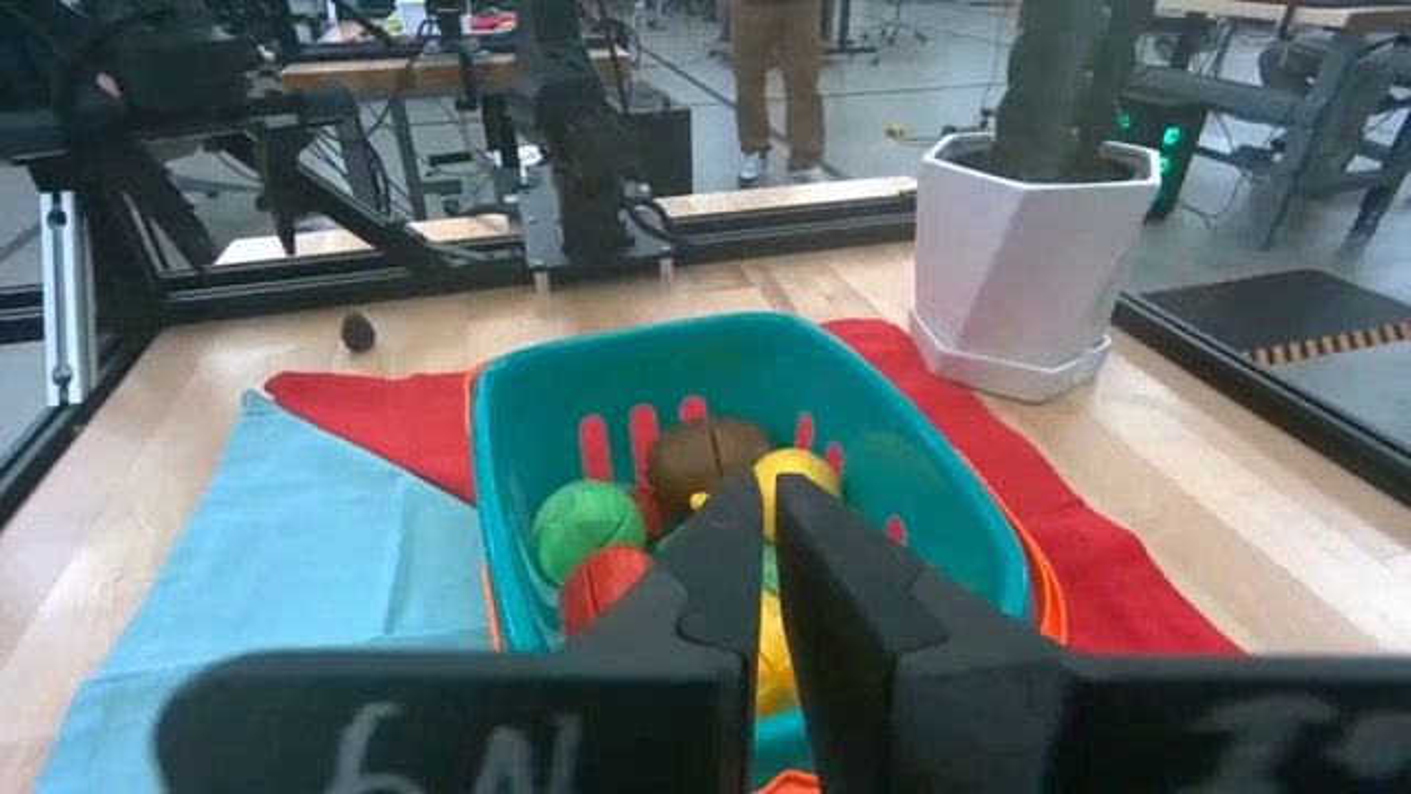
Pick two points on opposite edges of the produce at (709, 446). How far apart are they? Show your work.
Real span ≈ 5.8 cm
Edges: (652, 491), (744, 420)
Span in the image = sqrt((744 - 652)^2 + (491 - 420)^2) = 116 px
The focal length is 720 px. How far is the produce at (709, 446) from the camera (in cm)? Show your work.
Distance = focal length * real span / span in the image = 720 * 5.8 / 116 = 36.0 cm
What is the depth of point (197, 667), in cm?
29.4
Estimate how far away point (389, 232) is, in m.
0.571
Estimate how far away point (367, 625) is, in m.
0.311
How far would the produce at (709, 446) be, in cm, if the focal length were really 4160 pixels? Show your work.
Distance = focal length * real span / span in the image = 4160 * 5.8 / 116 = 208.0 cm
